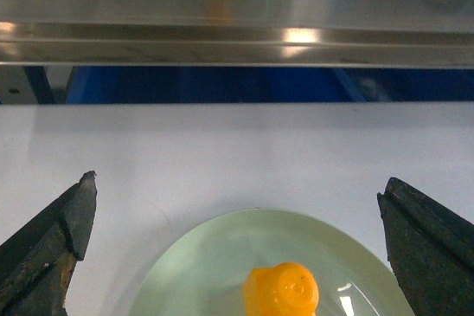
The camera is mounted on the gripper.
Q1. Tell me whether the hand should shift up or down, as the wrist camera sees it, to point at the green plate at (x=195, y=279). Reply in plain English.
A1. Down, toward the green plate at (x=195, y=279).

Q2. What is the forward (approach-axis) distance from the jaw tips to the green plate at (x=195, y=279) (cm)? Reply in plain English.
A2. About 5.8 cm, forward only.

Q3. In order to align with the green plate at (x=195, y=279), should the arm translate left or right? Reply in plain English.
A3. Pretty sure it's left.

